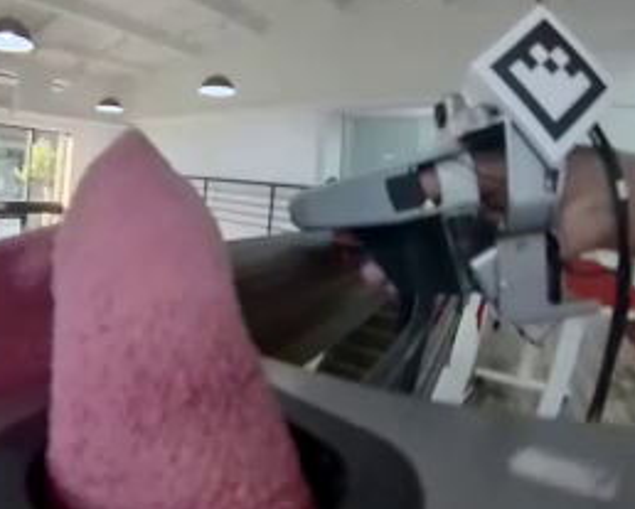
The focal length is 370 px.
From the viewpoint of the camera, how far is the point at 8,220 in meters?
5.640

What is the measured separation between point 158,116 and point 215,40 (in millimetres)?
1841

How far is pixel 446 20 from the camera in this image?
454.6 centimetres

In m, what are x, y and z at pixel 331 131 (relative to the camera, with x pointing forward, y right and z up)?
(6.502, 0.312, 2.124)

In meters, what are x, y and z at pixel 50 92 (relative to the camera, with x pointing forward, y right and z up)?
(4.631, -4.318, 2.663)

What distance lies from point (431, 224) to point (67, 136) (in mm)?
7686

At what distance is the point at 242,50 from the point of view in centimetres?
557.9

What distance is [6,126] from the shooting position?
16.460 ft

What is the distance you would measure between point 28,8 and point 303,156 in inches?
193.58

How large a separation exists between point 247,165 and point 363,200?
625.2 centimetres

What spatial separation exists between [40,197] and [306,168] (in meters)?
5.220

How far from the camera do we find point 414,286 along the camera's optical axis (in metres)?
0.269

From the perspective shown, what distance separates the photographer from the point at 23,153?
215.21 inches

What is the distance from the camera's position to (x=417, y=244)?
25.5cm

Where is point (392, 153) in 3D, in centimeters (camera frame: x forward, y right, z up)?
(679.2, 139.0, 174.0)

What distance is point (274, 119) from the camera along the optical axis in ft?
19.424

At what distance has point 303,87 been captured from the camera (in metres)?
5.384
